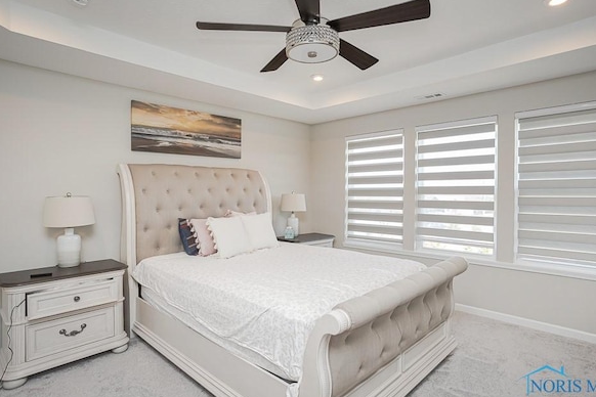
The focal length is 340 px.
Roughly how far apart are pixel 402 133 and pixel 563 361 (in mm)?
2748

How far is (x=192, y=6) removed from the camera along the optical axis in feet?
7.63

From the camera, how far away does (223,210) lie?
12.8 feet

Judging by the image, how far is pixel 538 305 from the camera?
10.5ft

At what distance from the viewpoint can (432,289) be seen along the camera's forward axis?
2263 mm

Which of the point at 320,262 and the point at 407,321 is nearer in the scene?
the point at 407,321

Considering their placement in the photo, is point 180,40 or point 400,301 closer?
point 400,301

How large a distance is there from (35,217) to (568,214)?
4.71 metres

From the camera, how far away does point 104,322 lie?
110 inches

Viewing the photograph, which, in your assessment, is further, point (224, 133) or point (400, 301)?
point (224, 133)

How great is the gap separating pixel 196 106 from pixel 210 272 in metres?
2.14

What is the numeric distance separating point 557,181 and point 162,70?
3763mm

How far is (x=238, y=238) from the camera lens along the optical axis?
3259 millimetres

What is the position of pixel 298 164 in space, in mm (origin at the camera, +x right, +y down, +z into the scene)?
(12, -526, 5123)

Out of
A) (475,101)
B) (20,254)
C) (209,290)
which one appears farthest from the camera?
(475,101)

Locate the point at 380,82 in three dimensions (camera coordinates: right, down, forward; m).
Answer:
(0.90, -1.27, 3.64)

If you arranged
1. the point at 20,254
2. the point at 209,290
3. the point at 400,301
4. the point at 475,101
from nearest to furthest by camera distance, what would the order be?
the point at 400,301 → the point at 209,290 → the point at 20,254 → the point at 475,101

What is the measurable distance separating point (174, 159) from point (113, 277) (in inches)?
57.2

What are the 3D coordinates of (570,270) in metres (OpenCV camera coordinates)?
(2.52, 0.66, 3.03)

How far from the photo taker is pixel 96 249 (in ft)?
10.4

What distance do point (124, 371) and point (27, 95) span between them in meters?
2.35

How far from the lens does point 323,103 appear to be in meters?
4.24

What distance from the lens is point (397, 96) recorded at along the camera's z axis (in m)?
3.66
